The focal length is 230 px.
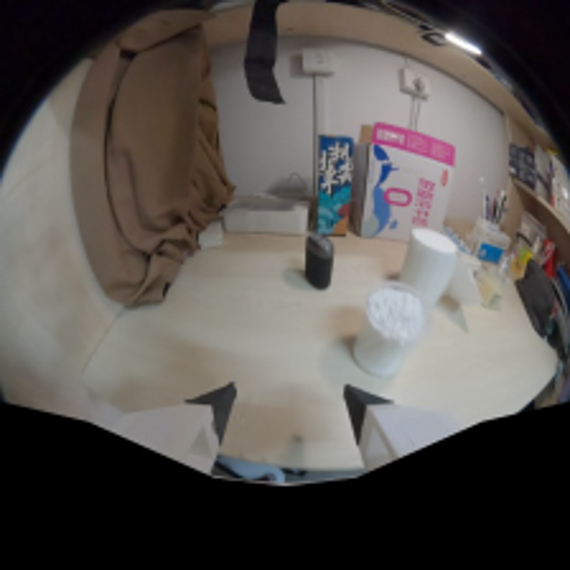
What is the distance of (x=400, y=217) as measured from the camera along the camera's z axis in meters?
0.450

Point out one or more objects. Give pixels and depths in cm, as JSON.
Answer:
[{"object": "pale wooden table", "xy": [192, 319], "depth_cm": 30.4}, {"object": "white paper roll", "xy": [428, 263], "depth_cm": 27.2}, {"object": "shaver", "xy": [319, 260], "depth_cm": 32.2}]

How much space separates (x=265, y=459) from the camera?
0.160 metres

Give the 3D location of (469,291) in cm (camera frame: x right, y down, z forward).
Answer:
(28.9, 0.8, 25.8)

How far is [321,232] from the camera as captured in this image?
0.496m

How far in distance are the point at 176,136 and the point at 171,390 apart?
372 mm

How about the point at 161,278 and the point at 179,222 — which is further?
the point at 179,222

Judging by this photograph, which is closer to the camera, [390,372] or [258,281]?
[390,372]

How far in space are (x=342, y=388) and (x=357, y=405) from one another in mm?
117

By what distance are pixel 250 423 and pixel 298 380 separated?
0.072 meters

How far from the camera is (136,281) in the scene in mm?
304

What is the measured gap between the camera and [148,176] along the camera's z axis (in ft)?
0.871

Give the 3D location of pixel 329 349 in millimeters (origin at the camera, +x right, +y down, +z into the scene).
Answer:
(54, 78, 262)

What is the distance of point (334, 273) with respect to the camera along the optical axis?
0.387m

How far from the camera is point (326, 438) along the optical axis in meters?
0.175

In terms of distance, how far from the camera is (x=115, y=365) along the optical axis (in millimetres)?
229

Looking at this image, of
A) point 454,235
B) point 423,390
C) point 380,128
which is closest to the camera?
point 423,390

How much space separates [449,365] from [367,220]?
0.358 meters
